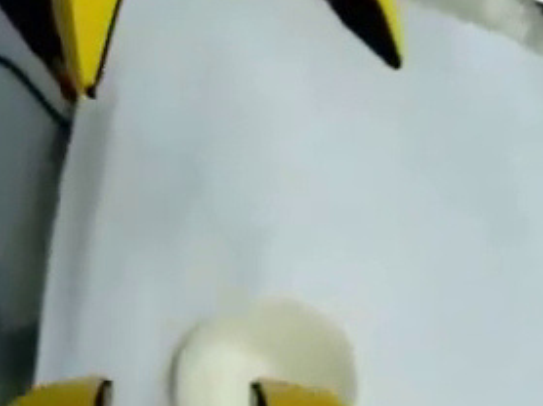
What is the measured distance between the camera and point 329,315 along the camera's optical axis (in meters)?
0.29

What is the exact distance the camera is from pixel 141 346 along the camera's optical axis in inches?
9.34

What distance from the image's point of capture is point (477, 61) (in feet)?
1.84

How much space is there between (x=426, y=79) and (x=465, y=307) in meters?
0.28

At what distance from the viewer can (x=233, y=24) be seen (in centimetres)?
41.7

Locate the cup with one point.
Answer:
(264, 371)

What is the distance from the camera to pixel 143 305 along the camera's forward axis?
0.821 feet

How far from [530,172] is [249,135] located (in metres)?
0.38

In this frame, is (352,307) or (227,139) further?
(227,139)

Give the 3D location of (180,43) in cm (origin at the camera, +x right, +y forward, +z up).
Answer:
(-8.4, 37.8, 15.7)

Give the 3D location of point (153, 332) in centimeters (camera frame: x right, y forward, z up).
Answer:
(-7.2, 24.4, -8.2)

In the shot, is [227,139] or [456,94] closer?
[227,139]

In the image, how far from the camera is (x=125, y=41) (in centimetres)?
36.1

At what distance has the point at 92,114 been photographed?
1.012 feet

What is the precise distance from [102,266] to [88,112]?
0.14m

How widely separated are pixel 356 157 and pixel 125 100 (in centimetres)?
20.8

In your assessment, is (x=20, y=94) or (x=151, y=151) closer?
(x=20, y=94)

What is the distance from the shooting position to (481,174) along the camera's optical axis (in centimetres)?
42.2
